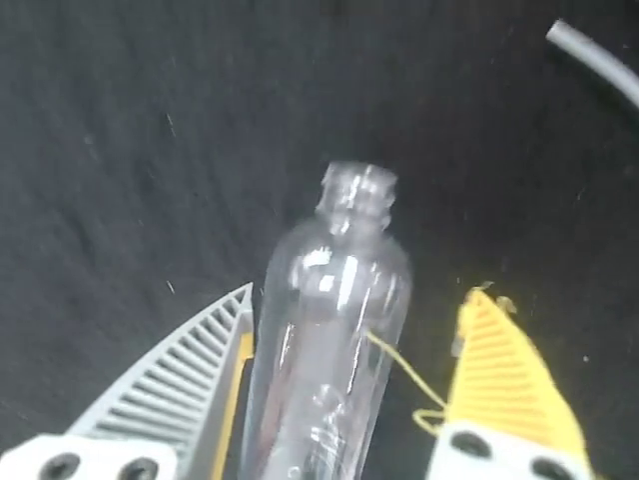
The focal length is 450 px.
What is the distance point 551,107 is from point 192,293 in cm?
12.9

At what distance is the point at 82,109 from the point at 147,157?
2.4 centimetres

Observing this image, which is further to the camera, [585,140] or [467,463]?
[585,140]

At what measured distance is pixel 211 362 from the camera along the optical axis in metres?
0.10

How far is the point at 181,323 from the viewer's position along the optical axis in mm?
166

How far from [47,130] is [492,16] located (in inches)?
5.46

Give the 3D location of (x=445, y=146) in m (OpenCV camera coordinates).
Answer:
(0.042, -0.026, 0.137)

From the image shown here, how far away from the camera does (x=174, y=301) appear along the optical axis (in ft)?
0.54

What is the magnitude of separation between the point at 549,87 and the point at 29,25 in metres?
0.15

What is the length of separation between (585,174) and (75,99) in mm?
158

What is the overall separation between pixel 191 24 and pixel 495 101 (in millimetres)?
91

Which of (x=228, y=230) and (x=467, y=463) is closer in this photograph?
(x=467, y=463)

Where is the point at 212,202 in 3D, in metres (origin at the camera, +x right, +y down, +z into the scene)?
(-0.032, -0.010, 0.149)

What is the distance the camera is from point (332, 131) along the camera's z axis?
5.44 inches

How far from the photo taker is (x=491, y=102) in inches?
5.21

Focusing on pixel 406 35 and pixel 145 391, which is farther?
pixel 406 35

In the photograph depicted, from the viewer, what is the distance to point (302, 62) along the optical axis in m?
0.13

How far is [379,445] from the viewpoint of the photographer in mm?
176

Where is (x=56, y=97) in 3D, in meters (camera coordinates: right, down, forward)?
(-0.079, -0.043, 0.143)

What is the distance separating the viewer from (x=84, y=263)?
0.16 meters

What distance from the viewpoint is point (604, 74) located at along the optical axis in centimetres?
12.7
